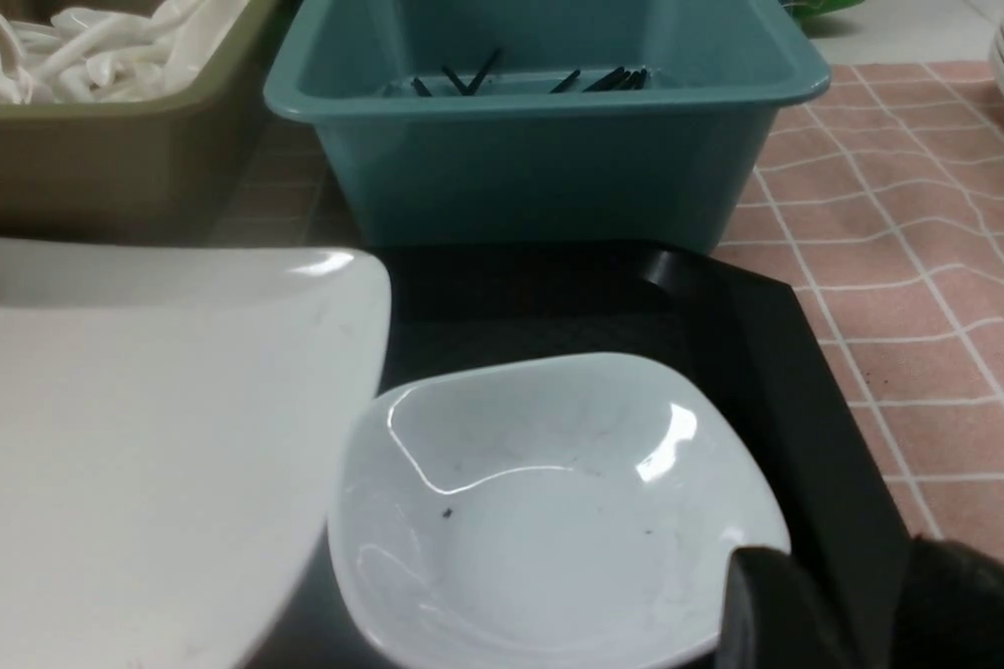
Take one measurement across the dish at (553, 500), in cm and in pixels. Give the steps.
True size ≈ 13.0 cm
Edges: (333, 563), (770, 490)
Apparent size = √((770 − 333)² + (563 − 490)²) = 443 px
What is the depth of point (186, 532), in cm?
30.3
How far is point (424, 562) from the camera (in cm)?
28.8
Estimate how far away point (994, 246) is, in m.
0.426
